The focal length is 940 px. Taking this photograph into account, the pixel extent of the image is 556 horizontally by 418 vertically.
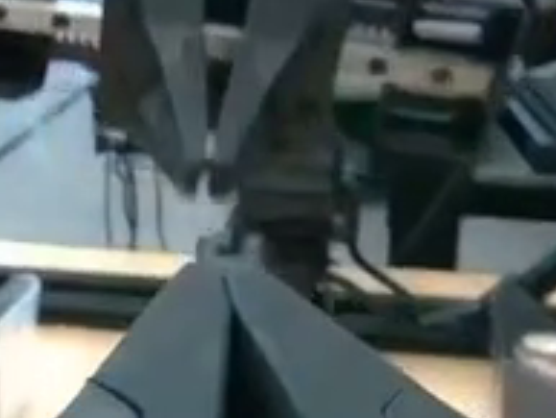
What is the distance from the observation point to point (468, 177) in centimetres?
98.9

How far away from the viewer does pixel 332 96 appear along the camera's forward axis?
29.0 cm

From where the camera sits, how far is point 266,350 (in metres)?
0.085

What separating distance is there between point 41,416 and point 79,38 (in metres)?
0.378

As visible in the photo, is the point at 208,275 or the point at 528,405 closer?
the point at 208,275

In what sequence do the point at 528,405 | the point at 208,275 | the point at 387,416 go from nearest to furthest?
the point at 387,416 → the point at 208,275 → the point at 528,405

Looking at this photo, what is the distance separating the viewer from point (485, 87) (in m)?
0.313

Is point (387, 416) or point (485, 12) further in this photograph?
point (485, 12)

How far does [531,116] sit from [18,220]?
2.434 meters

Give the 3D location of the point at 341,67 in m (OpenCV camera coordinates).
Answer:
(0.019, -0.045, 0.298)

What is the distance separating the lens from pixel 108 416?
0.067m

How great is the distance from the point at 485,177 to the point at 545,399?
47.9cm

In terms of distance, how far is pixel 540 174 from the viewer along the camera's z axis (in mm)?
1001

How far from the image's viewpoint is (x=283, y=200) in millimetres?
596

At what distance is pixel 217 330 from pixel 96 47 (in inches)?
8.63

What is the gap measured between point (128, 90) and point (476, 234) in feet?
2.519

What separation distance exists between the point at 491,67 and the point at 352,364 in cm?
24.7

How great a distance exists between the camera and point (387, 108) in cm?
31.0

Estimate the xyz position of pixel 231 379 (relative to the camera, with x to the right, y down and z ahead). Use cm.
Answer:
(-0.4, 1.5, 8.5)

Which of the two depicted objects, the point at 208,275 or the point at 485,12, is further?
the point at 485,12

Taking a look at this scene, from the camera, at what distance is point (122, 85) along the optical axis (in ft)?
0.914

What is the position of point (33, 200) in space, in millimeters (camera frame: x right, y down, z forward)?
(-918, -31, 3409)

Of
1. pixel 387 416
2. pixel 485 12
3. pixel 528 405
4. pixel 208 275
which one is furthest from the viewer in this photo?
pixel 528 405
